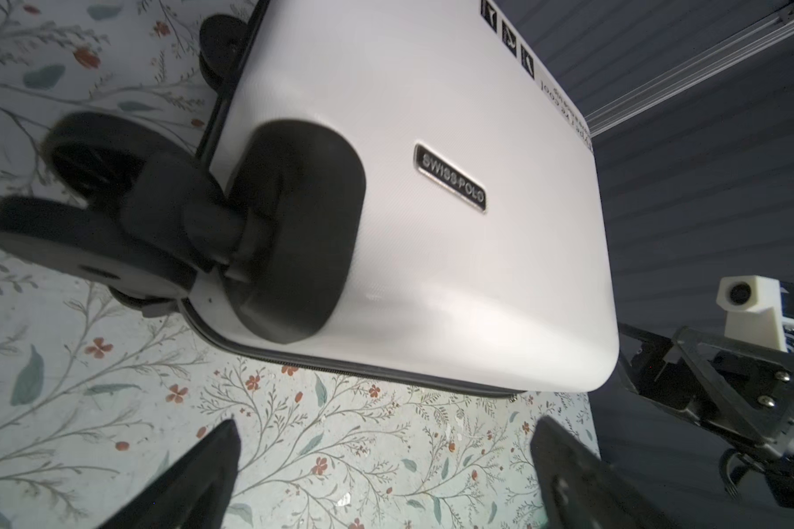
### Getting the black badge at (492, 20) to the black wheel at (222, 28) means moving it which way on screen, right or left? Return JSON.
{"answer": "left"}

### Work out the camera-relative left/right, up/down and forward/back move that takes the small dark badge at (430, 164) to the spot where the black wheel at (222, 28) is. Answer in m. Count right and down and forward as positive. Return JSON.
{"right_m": -0.180, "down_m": -0.164, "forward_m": 0.131}

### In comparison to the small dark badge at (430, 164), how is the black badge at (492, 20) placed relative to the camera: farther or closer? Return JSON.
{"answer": "farther"}

